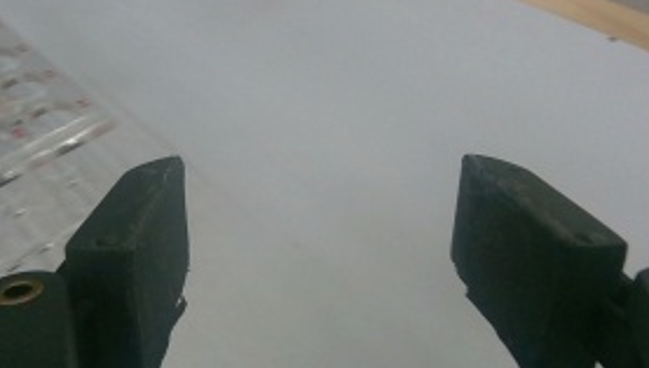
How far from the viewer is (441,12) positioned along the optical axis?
0.378 m

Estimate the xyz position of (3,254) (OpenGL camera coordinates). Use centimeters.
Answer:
(-13.9, -3.0, -20.8)

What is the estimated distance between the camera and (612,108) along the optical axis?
313mm

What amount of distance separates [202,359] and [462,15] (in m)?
0.304

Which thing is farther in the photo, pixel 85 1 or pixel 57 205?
pixel 85 1

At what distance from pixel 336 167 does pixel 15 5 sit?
0.267 meters

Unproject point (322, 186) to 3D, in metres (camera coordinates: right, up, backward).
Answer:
(-0.002, -0.001, -0.253)

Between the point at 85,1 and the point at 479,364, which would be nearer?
the point at 479,364

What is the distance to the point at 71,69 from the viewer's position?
0.301m

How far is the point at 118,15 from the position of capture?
13.65 inches

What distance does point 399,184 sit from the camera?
258 millimetres

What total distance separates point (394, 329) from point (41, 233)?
15.9 cm

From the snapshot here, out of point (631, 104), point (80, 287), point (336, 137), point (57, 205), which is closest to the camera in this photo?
point (80, 287)

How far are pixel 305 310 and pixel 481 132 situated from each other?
150 millimetres

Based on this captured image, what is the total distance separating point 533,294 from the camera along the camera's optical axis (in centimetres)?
8.3

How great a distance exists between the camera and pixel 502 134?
0.953ft

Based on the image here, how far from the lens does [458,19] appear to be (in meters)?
0.372

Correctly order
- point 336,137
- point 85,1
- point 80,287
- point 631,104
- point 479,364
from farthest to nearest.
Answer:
point 85,1
point 631,104
point 336,137
point 479,364
point 80,287

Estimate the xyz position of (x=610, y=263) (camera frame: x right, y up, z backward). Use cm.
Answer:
(4.1, -1.2, -7.6)

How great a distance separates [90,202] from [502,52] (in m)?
0.272

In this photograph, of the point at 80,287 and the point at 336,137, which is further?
the point at 336,137

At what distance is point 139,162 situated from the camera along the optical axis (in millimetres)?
252

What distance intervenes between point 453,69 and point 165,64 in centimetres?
18.1
